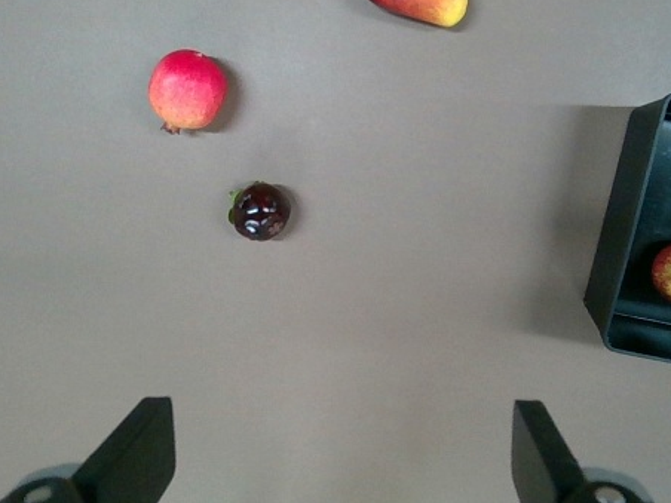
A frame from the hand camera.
remaining gripper advance to the small dark fruit at pixel column 260, row 212 = 42.7 cm.
tool-frame planar end effector move to the small dark fruit at pixel column 260, row 212 = Left: 11.1 cm, up: 2.5 cm.
